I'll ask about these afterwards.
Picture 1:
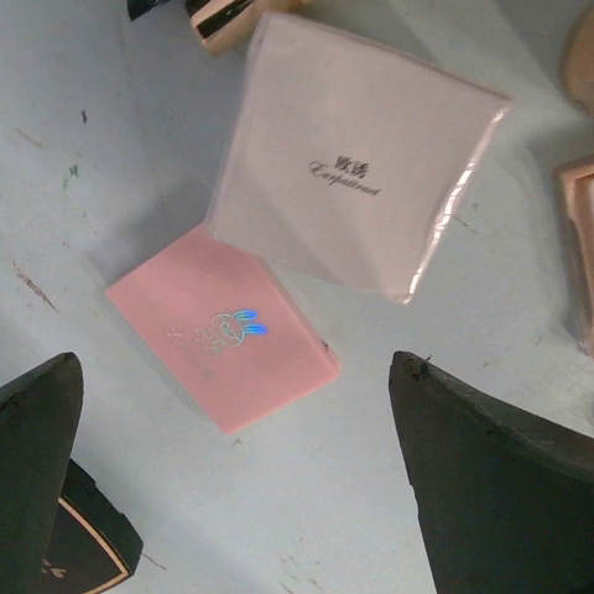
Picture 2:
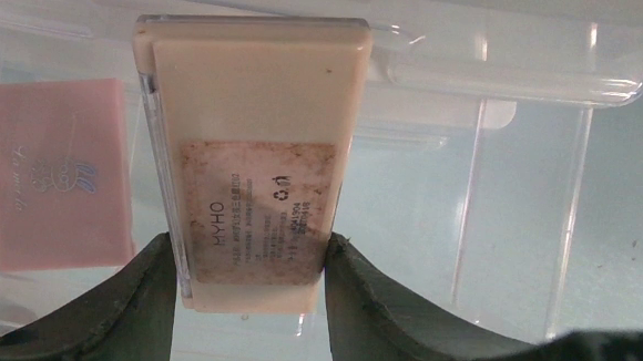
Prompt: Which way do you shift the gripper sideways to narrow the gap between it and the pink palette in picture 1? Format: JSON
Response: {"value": "left"}

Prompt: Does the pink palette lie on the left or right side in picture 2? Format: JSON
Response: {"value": "left"}

